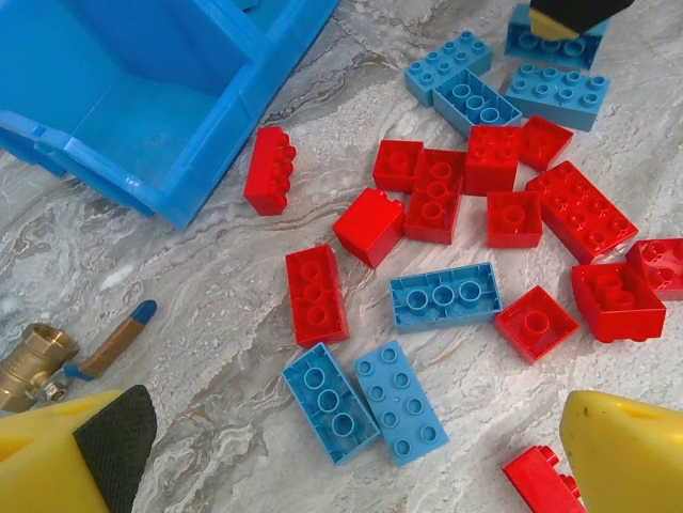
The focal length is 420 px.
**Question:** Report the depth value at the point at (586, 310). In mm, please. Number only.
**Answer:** 236

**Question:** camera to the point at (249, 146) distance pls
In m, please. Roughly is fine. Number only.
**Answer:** 0.37

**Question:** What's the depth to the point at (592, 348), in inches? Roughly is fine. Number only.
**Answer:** 10

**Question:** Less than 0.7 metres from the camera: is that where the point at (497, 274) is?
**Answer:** Yep

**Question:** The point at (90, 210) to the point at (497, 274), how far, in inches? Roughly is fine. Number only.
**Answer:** 14

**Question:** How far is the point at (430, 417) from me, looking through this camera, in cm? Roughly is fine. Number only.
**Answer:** 23

